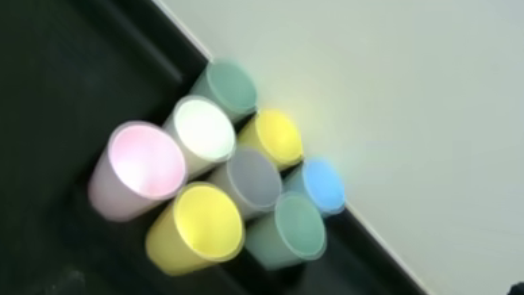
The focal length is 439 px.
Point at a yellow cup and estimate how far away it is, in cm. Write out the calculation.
Position in the image: (194, 228)
Edge pixels: (161, 270), (231, 200)
Apparent size = sqrt((231 - 161)^2 + (270 - 200)^2) = 99 px
Real size ≈ 9.3 cm
Distance from the camera = focal length * real size / apparent size = 439 * 9.3 / 99 = 41.2 cm
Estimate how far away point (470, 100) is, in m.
0.495
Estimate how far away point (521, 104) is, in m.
0.477
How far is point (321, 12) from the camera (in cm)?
50.5
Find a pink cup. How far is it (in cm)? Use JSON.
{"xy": [139, 168], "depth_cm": 41.4}
